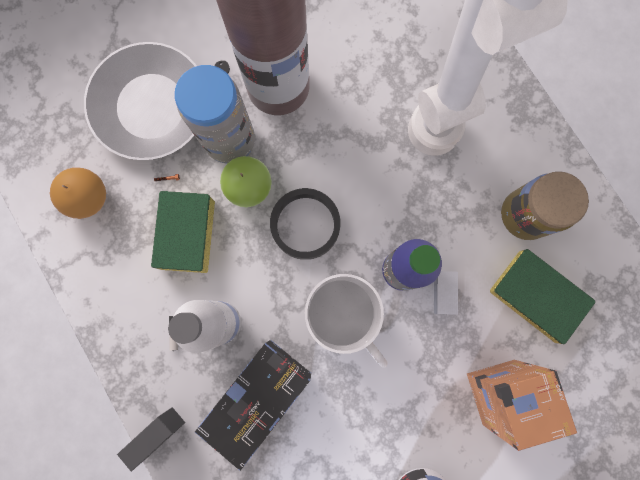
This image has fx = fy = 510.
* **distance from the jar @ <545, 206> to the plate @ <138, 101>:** 54.6 cm
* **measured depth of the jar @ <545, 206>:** 58.7 cm
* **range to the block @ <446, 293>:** 65.4 cm
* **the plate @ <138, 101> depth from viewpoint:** 70.7 cm
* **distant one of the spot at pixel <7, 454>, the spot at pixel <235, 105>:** the spot at pixel <7, 454>
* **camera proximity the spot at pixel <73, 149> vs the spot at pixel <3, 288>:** the spot at pixel <73, 149>
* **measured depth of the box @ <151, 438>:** 59.3 cm
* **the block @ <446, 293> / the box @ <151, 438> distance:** 39.7 cm
